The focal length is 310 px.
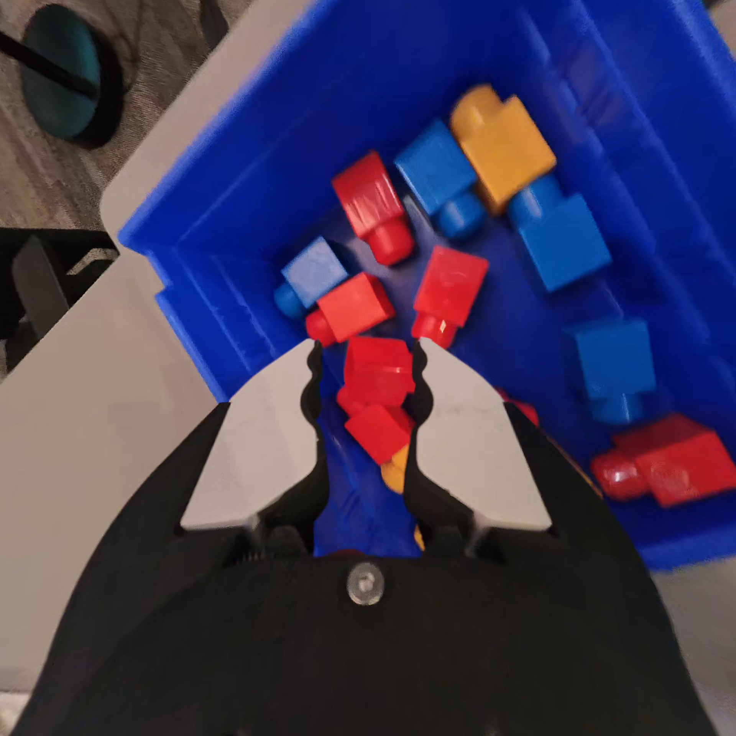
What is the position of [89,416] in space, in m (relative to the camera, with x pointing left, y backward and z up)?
(0.364, -0.405, -0.064)

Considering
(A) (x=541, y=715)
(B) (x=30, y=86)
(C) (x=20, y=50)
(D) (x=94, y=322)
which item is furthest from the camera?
(B) (x=30, y=86)

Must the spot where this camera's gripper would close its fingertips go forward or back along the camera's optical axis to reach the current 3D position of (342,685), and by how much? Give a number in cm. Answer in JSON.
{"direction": "back", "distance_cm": 10.3}

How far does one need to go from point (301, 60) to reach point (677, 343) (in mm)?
211

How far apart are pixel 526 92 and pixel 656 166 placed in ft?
0.261

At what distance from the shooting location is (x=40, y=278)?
1.533 ft

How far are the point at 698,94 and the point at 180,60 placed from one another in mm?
1427

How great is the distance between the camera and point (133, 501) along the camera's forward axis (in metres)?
0.065

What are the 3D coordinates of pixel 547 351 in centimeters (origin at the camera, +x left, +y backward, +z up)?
(-11.6, -20.0, 1.1)

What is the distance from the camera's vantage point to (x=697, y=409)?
0.547 ft

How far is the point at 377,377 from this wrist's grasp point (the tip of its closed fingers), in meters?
0.049

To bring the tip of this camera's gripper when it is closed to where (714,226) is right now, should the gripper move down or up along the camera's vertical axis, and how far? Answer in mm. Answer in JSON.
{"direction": "up", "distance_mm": 38}

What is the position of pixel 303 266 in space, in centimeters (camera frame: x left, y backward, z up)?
(4.2, -20.1, 6.6)

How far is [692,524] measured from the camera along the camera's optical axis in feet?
0.519

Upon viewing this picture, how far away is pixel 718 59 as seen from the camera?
0.271 feet

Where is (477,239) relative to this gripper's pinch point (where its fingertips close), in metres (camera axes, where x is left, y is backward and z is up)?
(-0.071, -0.056, 0.072)

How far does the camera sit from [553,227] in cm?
15.8

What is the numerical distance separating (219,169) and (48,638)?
2.898ft

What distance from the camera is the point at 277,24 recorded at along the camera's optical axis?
0.208 m

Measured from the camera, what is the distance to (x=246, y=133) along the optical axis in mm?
135

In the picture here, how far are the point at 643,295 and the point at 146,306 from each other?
16.80 inches

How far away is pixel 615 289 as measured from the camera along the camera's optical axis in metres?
0.176

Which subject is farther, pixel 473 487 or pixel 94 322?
pixel 94 322

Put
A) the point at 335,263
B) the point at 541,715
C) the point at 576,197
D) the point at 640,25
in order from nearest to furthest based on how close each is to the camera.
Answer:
1. the point at 541,715
2. the point at 640,25
3. the point at 576,197
4. the point at 335,263

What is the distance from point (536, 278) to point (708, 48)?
0.323 ft

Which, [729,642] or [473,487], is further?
[729,642]

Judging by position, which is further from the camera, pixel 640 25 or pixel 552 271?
pixel 552 271
